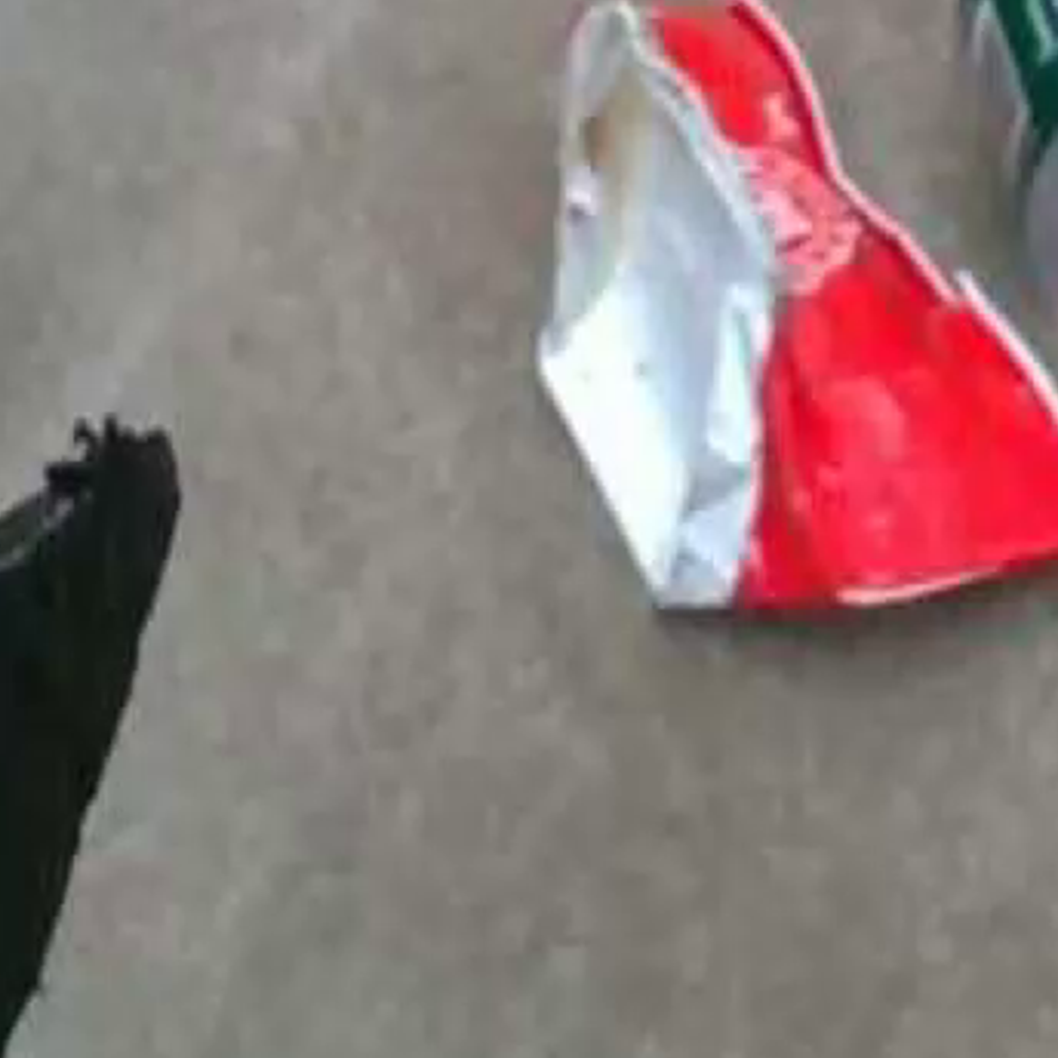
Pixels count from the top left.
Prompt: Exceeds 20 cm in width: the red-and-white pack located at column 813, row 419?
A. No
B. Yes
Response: A.

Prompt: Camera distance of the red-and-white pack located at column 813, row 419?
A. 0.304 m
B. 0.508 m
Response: A.

